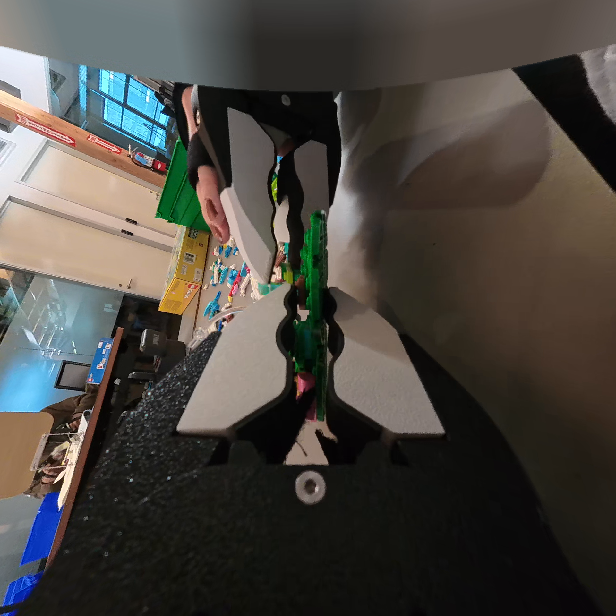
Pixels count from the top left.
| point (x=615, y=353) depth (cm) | 8.2 |
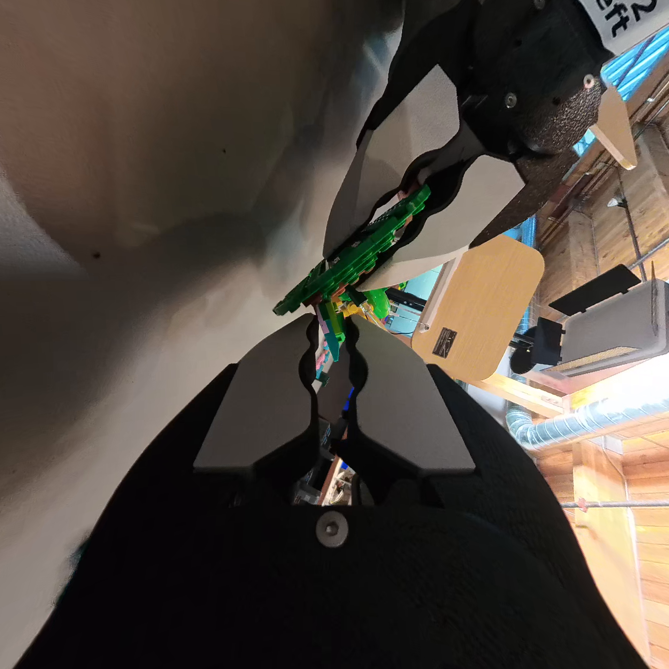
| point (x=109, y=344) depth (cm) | 8.1 |
